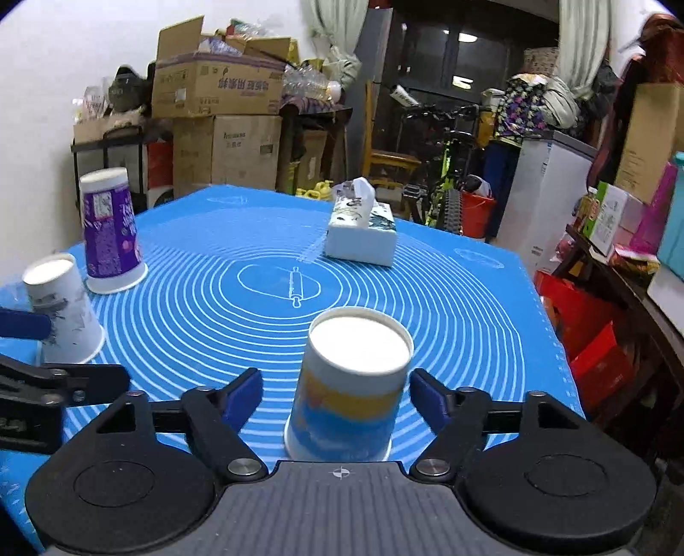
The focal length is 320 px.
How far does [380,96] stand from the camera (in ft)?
6.941

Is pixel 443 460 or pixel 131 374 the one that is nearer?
pixel 443 460

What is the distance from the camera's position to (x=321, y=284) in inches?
13.91

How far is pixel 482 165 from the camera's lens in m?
2.118

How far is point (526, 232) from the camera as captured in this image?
1273 mm

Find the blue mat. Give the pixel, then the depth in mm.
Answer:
(449,299), 366 mm

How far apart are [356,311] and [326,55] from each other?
6.828ft

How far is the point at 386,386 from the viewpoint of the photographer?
0.137 m

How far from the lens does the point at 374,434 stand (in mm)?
151

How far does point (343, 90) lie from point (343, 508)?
2.010 m

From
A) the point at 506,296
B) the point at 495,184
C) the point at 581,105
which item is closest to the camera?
the point at 506,296

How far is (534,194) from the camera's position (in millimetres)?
1221

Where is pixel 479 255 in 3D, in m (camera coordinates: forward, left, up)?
(0.512, -0.236, 0.077)

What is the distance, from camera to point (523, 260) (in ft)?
4.342

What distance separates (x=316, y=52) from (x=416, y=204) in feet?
4.381

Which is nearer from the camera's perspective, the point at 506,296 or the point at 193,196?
the point at 506,296

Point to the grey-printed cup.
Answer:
(64, 308)

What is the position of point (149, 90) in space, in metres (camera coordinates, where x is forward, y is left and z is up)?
(0.826, 0.713, 0.776)
